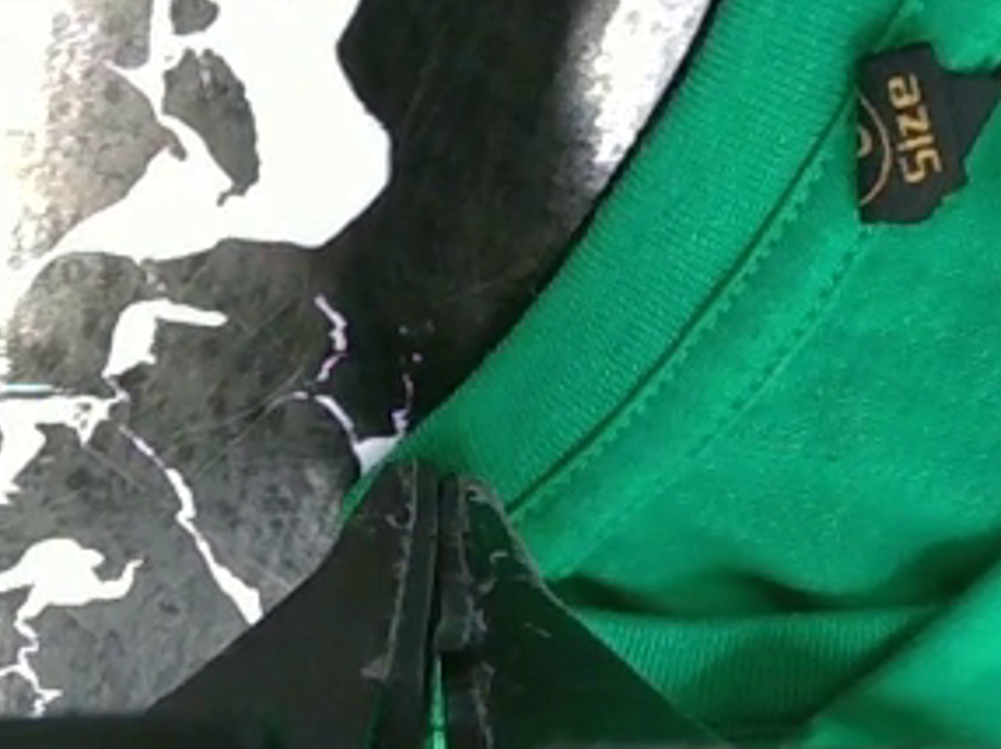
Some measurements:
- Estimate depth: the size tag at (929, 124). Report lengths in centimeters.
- It's 12.6 centimeters away.
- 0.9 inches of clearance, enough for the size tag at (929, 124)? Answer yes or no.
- yes
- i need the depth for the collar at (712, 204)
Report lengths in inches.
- That's 5.3 inches.
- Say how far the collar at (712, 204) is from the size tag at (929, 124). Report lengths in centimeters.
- I'd say 2.1 centimeters.
